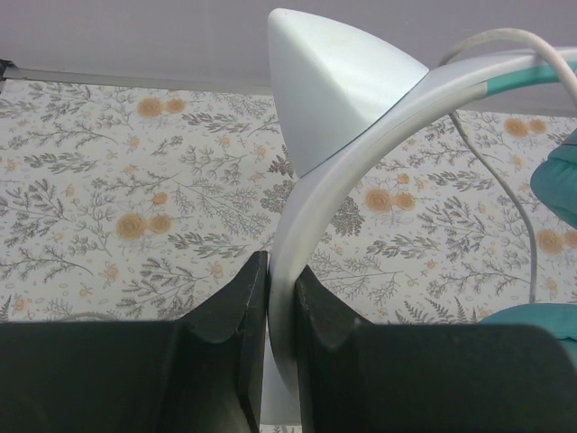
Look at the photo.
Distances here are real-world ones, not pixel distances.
From the spot at (30, 304) to the spot at (471, 233) it is 613 mm.
Measured from the camera, the spot at (498, 16) is 478 mm away.
Between the spot at (299, 205) and the spot at (30, 304), the object deeper in the scene is the spot at (30, 304).
